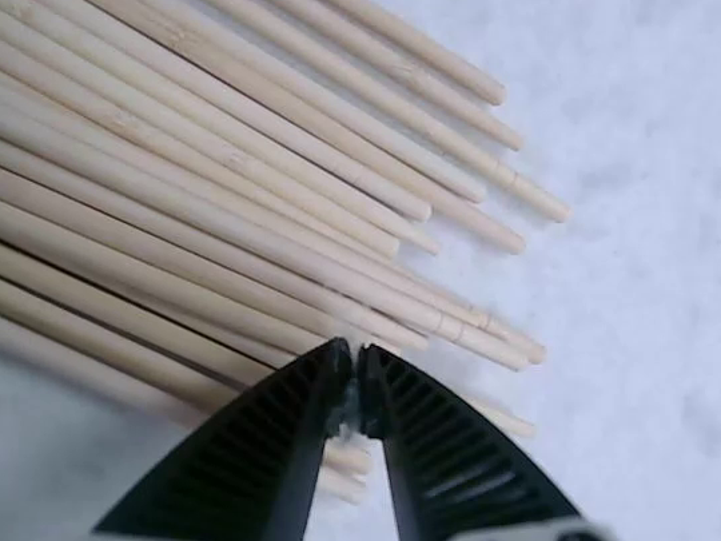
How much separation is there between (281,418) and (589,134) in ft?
0.447

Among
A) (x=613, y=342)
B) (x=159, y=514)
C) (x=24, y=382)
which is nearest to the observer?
(x=159, y=514)

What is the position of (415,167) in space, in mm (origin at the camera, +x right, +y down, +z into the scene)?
(15, -28, 166)

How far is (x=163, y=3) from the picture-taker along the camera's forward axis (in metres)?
0.151

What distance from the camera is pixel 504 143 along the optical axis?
0.576ft

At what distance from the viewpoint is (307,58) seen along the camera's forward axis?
0.160 meters

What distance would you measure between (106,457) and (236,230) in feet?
0.192

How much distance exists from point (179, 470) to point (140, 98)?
9.1 cm

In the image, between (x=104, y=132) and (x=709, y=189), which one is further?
(x=709, y=189)

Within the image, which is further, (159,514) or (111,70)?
(111,70)

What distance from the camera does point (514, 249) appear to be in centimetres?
17.4

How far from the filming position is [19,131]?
137mm

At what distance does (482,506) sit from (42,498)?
98 mm

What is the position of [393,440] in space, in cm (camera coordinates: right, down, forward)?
(0.6, 3.0, 10.4)

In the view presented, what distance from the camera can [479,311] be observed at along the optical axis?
16.7 centimetres

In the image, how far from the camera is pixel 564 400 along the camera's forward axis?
178mm

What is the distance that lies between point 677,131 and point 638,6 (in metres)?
0.042

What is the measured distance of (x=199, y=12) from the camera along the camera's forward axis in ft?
0.513

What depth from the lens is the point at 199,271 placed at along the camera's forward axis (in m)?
0.144

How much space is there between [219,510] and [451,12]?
147 mm

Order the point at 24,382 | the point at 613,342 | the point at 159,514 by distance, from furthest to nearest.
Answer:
the point at 613,342
the point at 24,382
the point at 159,514

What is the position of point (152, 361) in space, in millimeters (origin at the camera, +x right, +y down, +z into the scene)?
(-47, 21, 139)
